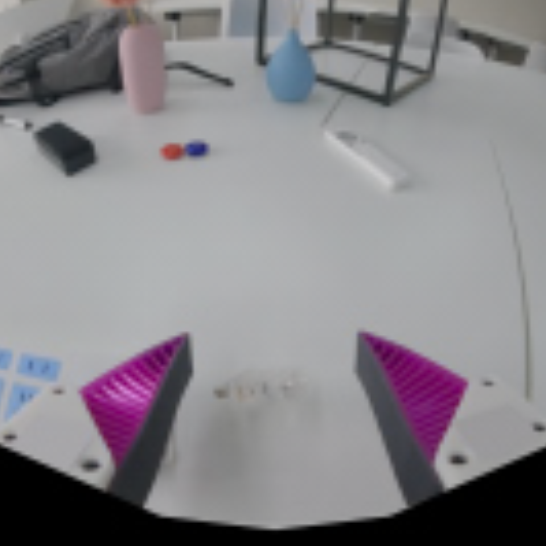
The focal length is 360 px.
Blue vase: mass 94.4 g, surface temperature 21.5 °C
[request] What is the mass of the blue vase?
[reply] 94.4 g
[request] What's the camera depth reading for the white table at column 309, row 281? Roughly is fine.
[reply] ~32 cm
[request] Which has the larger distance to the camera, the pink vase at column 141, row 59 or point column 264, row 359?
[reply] The pink vase at column 141, row 59
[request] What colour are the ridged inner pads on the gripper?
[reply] Bright magenta
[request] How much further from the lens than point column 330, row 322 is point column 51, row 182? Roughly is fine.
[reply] ~11 cm
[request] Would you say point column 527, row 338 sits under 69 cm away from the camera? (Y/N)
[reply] Y
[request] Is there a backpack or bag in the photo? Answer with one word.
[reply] Yes
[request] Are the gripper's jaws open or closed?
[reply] The gripper's jaws are open.
